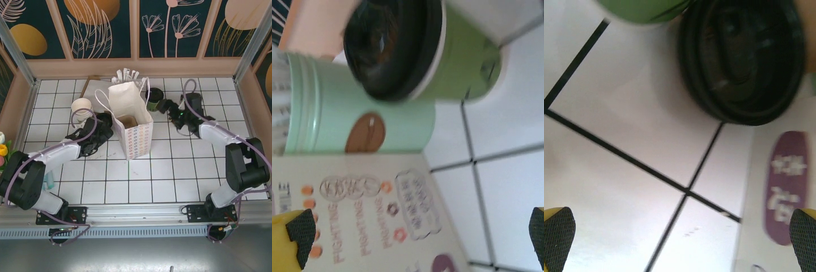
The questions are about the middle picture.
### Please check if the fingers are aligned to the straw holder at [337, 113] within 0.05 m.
no

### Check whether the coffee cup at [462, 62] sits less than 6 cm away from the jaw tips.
no

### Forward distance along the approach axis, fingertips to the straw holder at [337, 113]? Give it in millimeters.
approximately 116 mm

